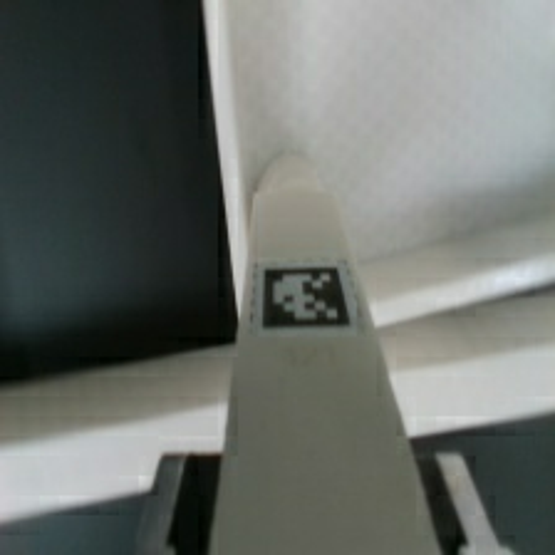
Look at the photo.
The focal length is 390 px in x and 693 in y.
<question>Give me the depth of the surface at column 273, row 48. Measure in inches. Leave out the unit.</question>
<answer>6.6</answer>
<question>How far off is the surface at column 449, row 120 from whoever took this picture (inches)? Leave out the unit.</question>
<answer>7.0</answer>
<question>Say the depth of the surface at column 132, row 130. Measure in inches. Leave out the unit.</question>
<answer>6.8</answer>
